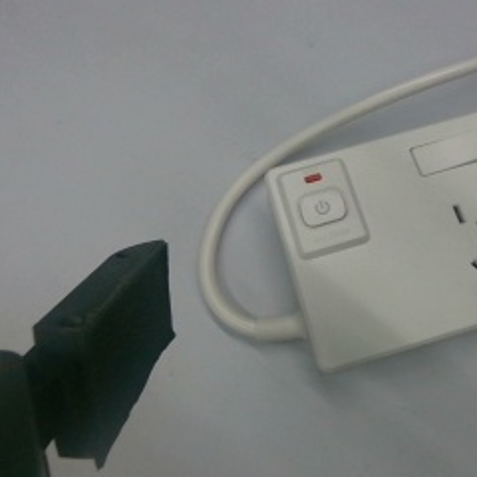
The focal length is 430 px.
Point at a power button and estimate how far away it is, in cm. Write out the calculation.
Location: (322, 205)
Endpoints: (301, 213), (345, 202)
Apparent size = √((345 − 301)² + (213 − 202)²) = 45 px
Real size ≈ 1.8 cm
Depth = focal length × real size ÷ apparent size = 430 × 1.8 ÷ 45 = 17.2 cm
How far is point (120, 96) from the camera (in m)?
0.231
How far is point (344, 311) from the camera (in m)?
0.164
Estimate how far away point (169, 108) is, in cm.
22.6
